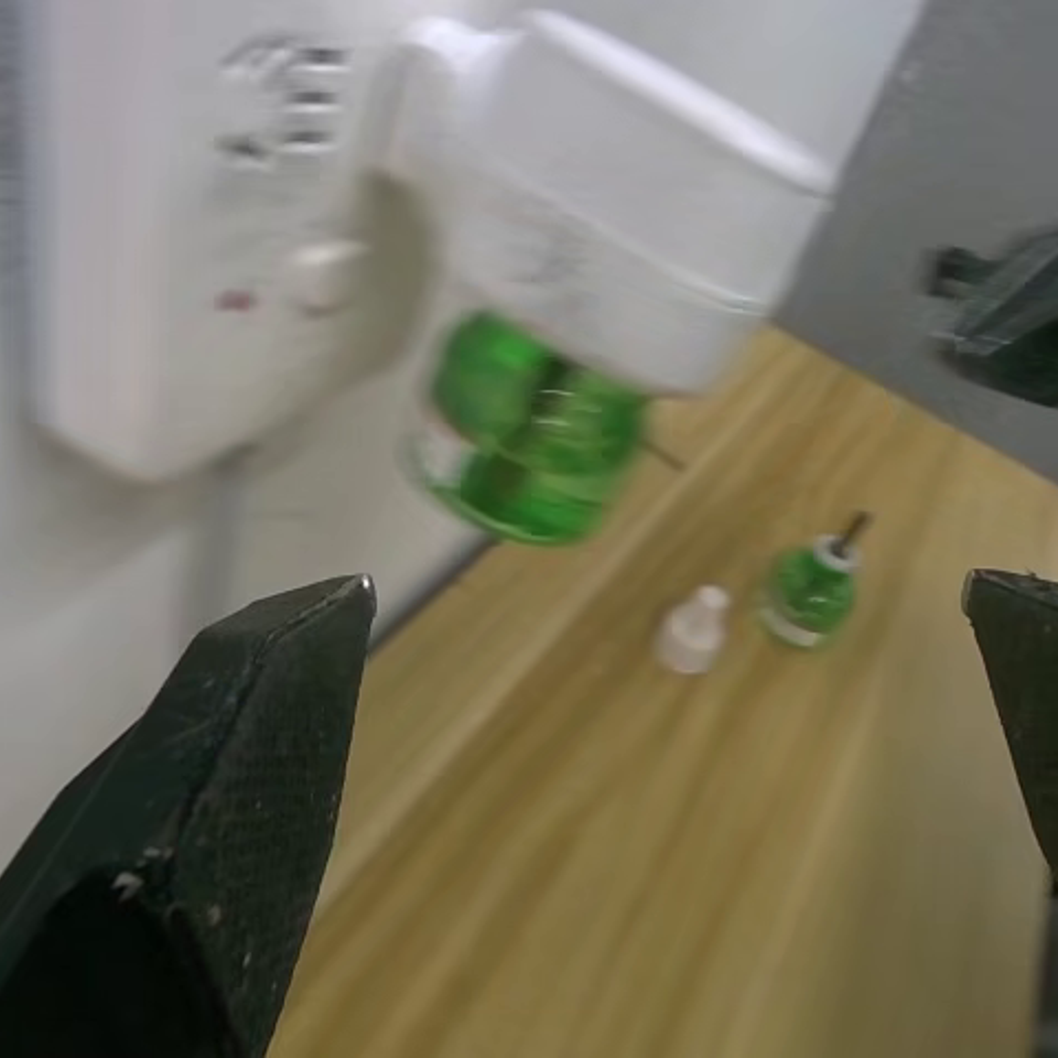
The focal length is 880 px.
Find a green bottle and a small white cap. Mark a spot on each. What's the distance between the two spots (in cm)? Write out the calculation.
Green bottle: at (810, 589), depth ≈ 42.3 cm
Small white cap: at (693, 633), depth ≈ 39.1 cm
Difference in the image plane ≈ 6.3 cm
Depth difference = 42.3 - 39.1 = 3.2 cm
Total distance = √(difference in the image plane² + depth difference²) = √(6.3² + 3.2²) = 7.1 cm
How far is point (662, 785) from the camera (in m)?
0.344
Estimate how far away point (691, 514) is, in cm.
47.3
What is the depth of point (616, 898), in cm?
30.4
